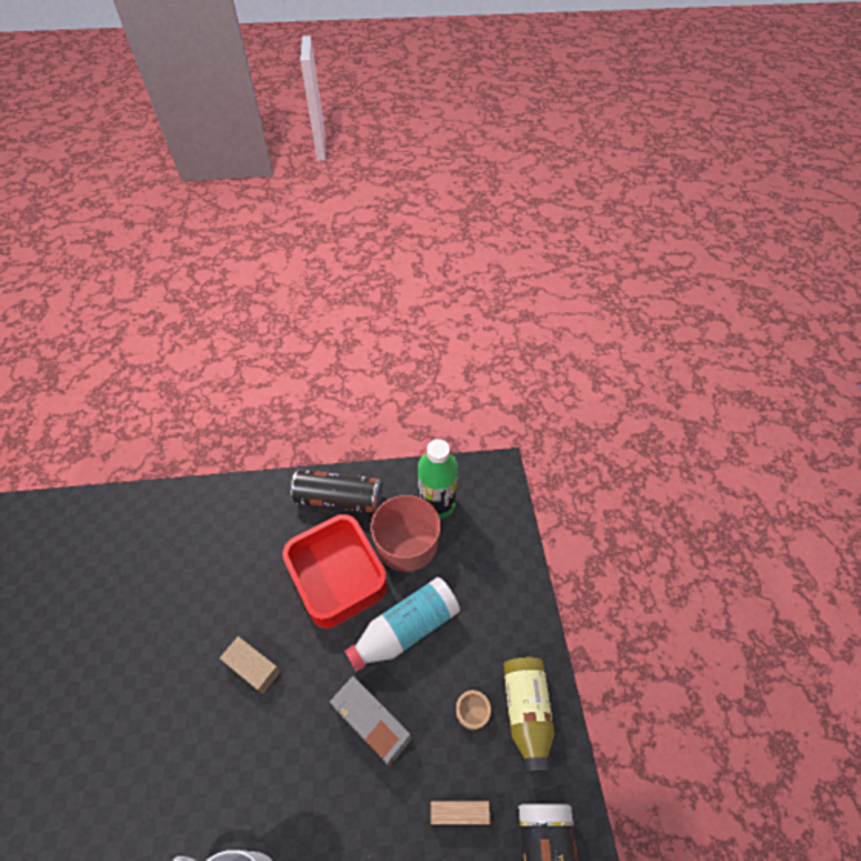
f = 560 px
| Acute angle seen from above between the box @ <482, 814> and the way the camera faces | 90 deg |
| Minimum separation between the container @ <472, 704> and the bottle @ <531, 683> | 2 cm |
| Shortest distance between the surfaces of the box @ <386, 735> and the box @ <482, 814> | 6 cm |
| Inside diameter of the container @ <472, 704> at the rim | 4 cm |
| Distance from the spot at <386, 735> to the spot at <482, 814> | 13 cm |
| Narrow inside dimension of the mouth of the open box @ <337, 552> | 10 cm |
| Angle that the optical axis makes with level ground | 54 deg |
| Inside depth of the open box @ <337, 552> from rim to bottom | 3 cm |
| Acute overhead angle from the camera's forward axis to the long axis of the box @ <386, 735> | 49 deg |
